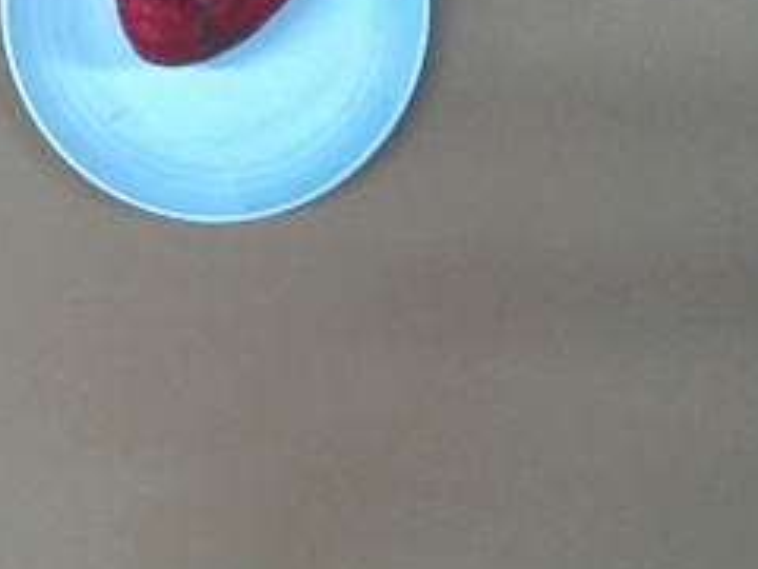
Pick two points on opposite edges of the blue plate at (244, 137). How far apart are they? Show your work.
Actual size ≈ 20.0 cm
Edges: (1, 4), (427, 4)
Size in pixels = 427 - 1 = 426 px
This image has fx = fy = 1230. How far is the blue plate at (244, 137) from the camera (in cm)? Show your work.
Distance from the camera = focal length · actual size / size in pixels = 1230 · 20.0 / 426 = 57.7 cm
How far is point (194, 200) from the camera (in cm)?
59.8
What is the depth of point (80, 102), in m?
0.596
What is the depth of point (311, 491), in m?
0.650
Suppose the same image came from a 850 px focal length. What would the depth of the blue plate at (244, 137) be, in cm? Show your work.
Distance from the camera = focal length · actual size / size in pixels = 850 · 20.0 / 426 = 39.9 cm
